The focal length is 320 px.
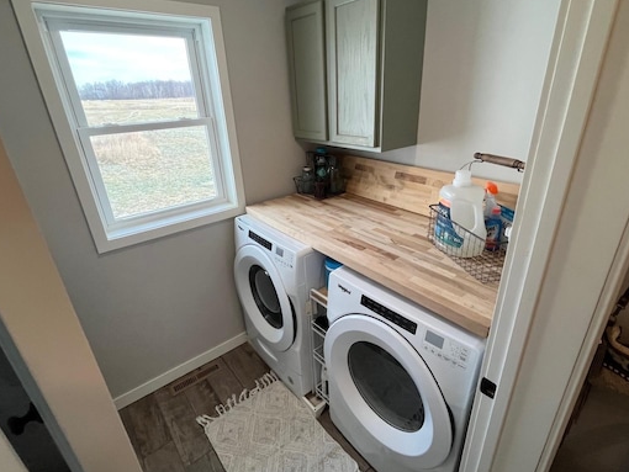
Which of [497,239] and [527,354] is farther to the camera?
[497,239]

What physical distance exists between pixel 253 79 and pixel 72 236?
1.19m

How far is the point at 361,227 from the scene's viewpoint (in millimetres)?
1527

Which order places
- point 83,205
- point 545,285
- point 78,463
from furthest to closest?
point 83,205 > point 545,285 > point 78,463

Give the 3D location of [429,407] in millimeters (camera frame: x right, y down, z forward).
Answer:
(366, 539, 1001)

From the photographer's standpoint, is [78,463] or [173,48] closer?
[78,463]

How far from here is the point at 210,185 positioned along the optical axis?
6.32ft

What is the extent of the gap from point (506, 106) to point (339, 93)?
0.77 meters

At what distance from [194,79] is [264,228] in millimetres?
886

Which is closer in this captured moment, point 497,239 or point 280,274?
point 497,239

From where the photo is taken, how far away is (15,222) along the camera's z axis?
0.31m

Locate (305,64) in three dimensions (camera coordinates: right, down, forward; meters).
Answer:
(-0.05, -0.96, 1.74)

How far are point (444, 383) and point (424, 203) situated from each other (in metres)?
0.96

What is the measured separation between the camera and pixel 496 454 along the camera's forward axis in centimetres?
83

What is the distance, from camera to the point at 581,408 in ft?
3.37

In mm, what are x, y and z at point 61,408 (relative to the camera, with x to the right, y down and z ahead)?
(-305, 208, 398)

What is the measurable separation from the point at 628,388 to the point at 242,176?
1803mm

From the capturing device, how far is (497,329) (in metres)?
0.70

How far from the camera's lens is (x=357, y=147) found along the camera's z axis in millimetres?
1629

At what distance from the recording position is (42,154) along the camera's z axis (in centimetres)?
132

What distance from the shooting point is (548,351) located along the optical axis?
64cm

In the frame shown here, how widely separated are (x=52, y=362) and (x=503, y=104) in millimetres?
1626

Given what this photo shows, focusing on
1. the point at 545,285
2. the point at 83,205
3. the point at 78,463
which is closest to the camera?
the point at 78,463
